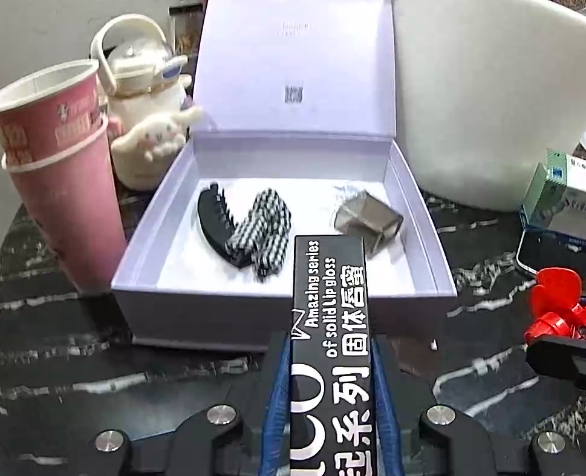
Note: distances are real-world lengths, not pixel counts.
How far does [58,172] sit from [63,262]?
0.280 ft

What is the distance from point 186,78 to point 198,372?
1.004 ft

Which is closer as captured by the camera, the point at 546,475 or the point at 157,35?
the point at 546,475

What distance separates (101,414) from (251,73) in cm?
35.5

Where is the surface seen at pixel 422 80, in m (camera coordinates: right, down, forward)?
(0.139, -0.175, 0.364)

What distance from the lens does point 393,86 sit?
37.9 centimetres

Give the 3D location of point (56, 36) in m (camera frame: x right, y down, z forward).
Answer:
(-0.397, -0.330, 0.453)

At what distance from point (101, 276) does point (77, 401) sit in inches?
4.13

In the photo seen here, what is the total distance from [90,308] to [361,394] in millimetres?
259

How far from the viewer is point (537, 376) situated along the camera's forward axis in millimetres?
222

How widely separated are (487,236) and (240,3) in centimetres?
38.9

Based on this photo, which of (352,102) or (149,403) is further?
(352,102)

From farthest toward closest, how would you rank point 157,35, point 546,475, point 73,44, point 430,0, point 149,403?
point 73,44 > point 157,35 > point 430,0 > point 149,403 > point 546,475

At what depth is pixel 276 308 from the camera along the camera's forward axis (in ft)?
0.730

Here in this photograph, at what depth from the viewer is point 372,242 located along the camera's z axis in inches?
12.21

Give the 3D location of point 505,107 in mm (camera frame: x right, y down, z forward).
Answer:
(213, -135, 316)

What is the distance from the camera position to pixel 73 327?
0.260 m

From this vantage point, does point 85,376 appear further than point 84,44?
No

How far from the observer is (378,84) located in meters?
0.379

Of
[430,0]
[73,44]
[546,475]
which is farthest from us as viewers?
[73,44]

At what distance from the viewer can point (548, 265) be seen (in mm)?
308

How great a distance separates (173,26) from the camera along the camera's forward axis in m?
0.487

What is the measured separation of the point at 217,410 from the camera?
0.264 ft
